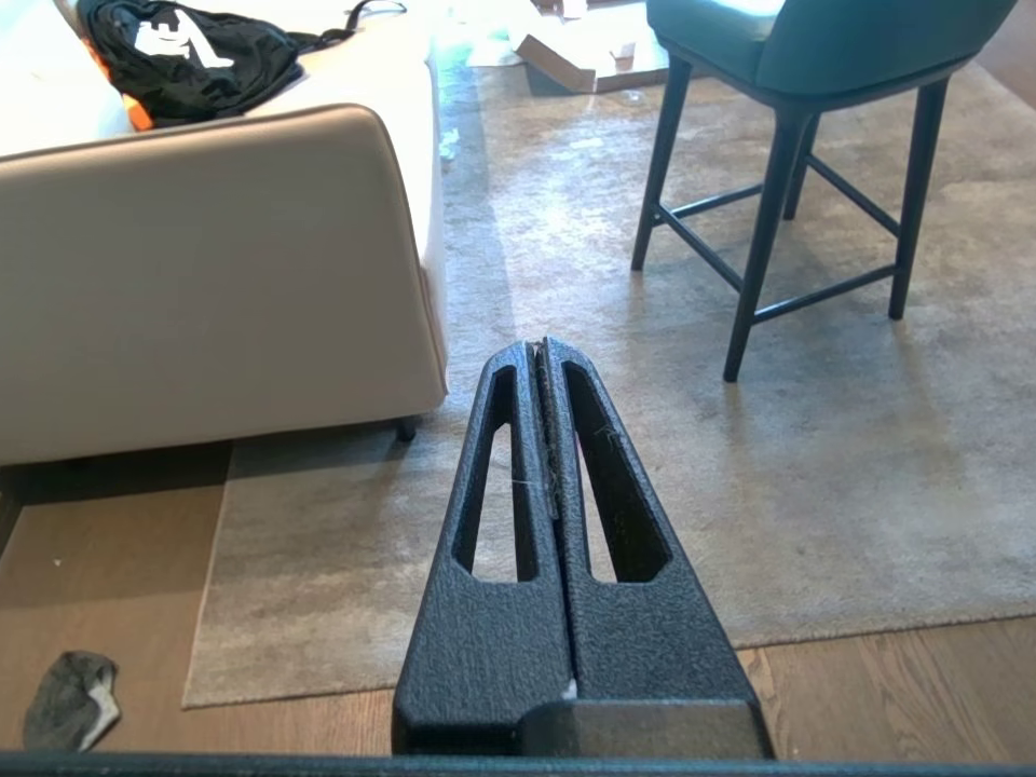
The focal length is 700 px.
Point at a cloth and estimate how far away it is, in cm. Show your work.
Pixel: (69, 698)
Opposite edges: (33, 699), (119, 703)
Span in pixels = sqrt((119 - 33)^2 + (703 - 699)^2) = 86 px
True span ≈ 12.9 cm
Depth = focal length * true span / span in pixels = 700 * 12.9 / 86 = 105.0 cm
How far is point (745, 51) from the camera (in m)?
0.965
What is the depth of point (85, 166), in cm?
78.8
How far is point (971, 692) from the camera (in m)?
0.933
